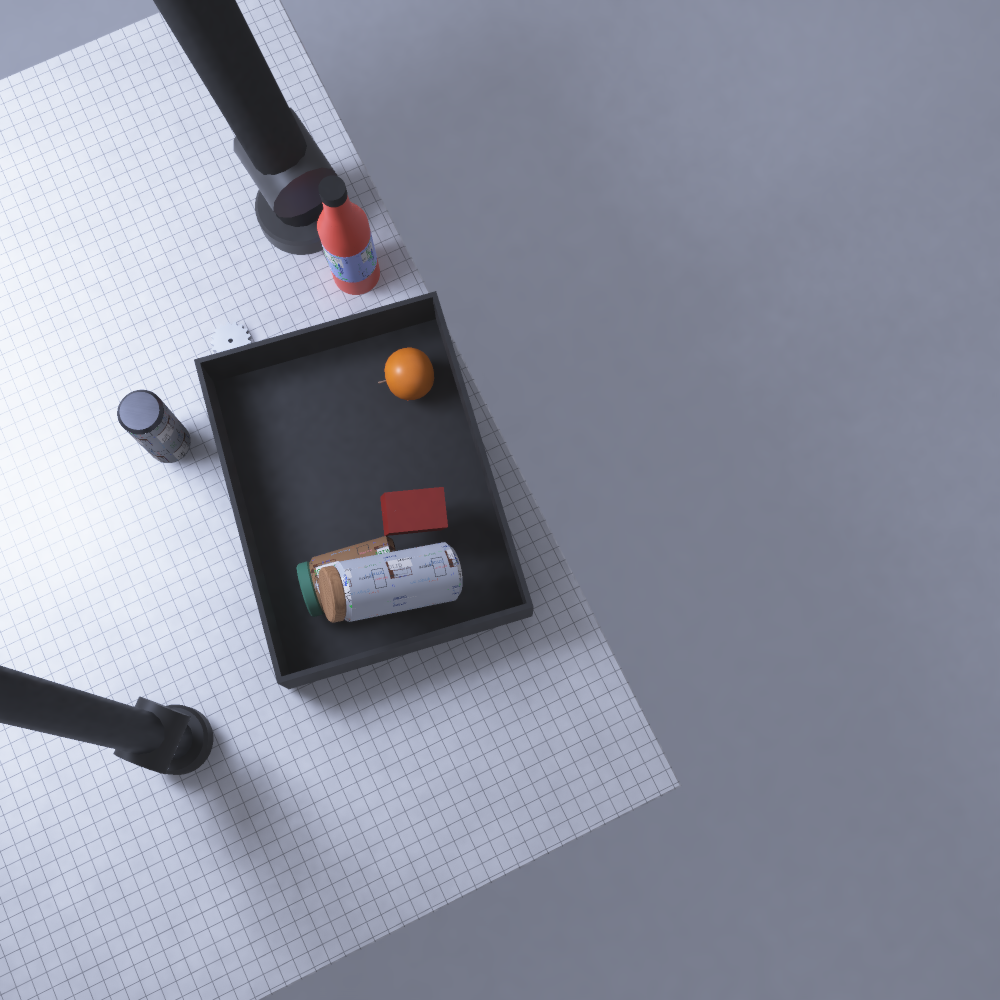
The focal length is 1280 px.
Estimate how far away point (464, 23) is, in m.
2.577
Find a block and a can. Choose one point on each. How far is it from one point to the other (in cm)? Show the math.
Block: at (414, 511), depth ~ 145.0 cm
Can: at (153, 426), depth ~ 144.5 cm
Offset across the image ~ 30.9 cm
Depth offset = 145.0 - 144.5 = 0.5 cm
Straight-line distance = sqrt(offset across the image**2 + depth offset**2) = sqrt(30.9**2 + 0.5**2) = 30.9 cm
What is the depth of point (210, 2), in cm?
114.4
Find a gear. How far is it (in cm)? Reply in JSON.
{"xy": [228, 336], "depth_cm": 160.0}
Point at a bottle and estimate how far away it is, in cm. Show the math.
Pixel: (346, 239)
Opposite edges: (321, 241), (369, 229)
Span in pixels = sqrt((369 - 321)**2 + (241 - 229)**2) = 49 px
Physical span ~ 5.8 cm
Depth = focal length * physical span / span in pixels = 1280 * 5.8 / 49 = 151.5 cm
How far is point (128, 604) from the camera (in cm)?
153.2
